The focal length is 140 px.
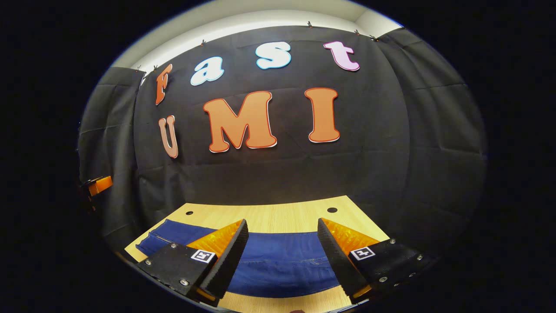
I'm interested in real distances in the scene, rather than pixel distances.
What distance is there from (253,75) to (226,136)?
388 millimetres

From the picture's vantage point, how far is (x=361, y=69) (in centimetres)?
54.4

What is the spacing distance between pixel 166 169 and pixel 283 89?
0.93m

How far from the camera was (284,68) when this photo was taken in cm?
56.9

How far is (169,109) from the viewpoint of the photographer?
2.027ft

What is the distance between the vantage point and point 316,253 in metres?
0.34

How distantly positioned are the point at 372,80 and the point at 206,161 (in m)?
1.12

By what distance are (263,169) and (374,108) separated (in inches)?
28.64

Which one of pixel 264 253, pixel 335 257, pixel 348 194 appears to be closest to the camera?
pixel 335 257

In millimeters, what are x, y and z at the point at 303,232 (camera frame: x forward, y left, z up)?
(480, -100, -328)

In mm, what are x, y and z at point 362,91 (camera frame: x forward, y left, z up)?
(576, -456, 425)

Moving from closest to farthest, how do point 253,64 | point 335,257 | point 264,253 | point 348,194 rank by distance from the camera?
point 335,257
point 264,253
point 253,64
point 348,194

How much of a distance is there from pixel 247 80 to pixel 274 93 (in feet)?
0.56

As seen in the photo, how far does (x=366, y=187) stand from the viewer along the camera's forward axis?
705 mm

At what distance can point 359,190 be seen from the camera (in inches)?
28.58

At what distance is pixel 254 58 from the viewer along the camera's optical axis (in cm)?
55.8

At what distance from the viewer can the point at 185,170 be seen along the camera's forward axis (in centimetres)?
73.4

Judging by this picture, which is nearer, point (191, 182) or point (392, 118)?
point (392, 118)

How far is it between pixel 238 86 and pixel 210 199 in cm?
77.5

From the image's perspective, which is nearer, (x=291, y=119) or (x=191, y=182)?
(x=291, y=119)

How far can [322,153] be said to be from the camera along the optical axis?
0.68m

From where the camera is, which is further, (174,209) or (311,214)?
(174,209)

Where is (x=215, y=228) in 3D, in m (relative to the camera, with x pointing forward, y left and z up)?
(0.542, 0.303, -0.367)
